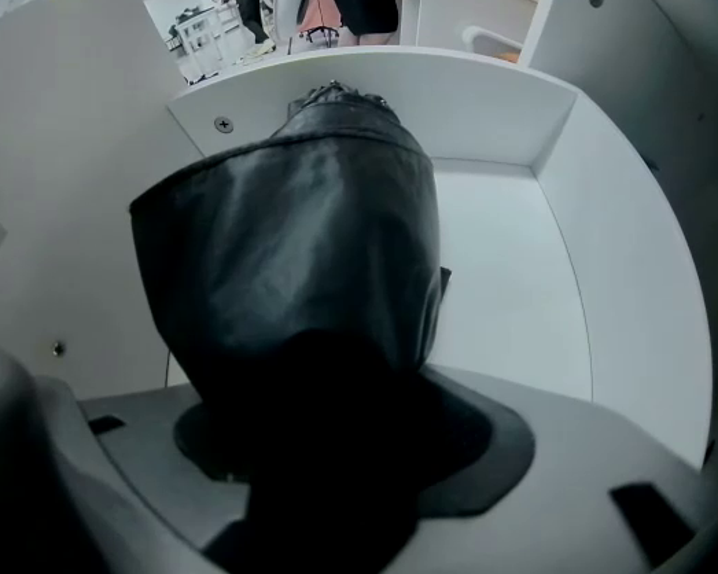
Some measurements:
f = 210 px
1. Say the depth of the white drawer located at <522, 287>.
0.115m
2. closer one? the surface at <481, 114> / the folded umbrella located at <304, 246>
The folded umbrella located at <304, 246>
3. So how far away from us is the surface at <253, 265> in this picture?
0.067m
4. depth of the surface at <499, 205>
0.130m
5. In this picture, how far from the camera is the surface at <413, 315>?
0.096m
